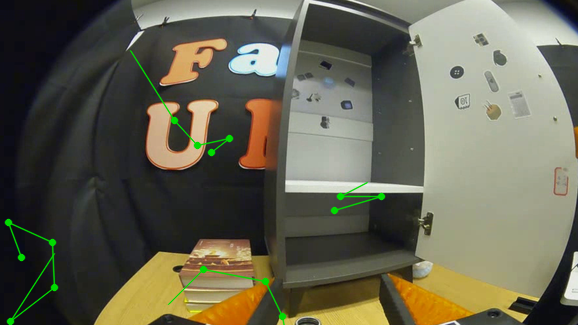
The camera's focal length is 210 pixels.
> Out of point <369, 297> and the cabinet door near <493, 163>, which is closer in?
Looks like the cabinet door near <493, 163>.
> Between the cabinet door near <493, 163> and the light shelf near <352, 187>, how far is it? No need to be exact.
My estimate is 27 cm.
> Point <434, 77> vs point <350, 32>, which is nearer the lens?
Pretty sure it's point <434, 77>.
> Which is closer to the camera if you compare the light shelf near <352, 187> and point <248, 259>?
the light shelf near <352, 187>
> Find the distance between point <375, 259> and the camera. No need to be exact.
Roughly 40 cm from the viewpoint.
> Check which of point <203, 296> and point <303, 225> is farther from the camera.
Farther: point <303, 225>
